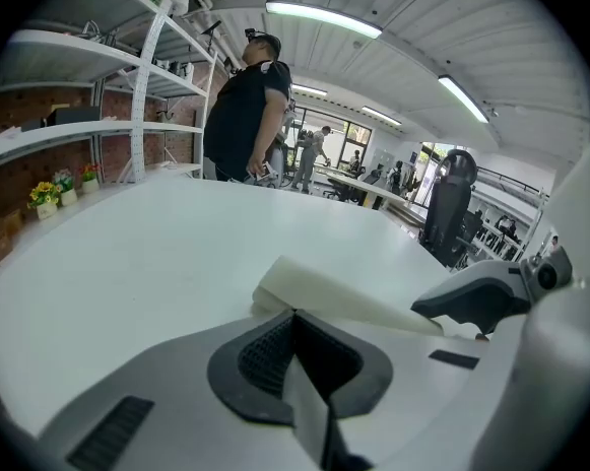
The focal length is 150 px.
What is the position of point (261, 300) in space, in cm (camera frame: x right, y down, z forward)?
(-3.0, 5.8, 12.8)

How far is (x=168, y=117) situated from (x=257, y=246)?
2044 mm

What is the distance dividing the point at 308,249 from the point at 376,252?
0.457 feet

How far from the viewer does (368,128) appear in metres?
4.072

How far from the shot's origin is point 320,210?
40.2 cm

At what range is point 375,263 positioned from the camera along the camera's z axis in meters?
0.238

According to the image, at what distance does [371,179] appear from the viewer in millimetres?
2739

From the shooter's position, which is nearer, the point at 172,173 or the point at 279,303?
the point at 279,303

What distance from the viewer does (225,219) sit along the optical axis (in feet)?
0.844

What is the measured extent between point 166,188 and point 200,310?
1.316 feet

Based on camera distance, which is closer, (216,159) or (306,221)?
(306,221)

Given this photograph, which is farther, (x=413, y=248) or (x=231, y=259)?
(x=413, y=248)

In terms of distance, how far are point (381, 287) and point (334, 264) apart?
73 mm

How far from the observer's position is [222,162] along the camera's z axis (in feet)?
2.531

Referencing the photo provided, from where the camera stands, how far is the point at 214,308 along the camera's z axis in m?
0.119

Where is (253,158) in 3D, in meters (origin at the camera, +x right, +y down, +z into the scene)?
(-0.213, -0.397, 0.725)

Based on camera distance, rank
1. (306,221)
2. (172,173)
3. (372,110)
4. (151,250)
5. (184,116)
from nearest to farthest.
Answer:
(151,250) < (306,221) < (172,173) < (184,116) < (372,110)

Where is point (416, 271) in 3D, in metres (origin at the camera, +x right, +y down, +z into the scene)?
(0.228, 0.067, 0.239)

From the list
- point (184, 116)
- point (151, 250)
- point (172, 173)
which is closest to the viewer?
point (151, 250)

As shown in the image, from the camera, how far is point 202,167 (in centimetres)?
164.1

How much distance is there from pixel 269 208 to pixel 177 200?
0.211 metres

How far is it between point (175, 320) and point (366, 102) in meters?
4.782

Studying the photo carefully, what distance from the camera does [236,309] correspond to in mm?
125
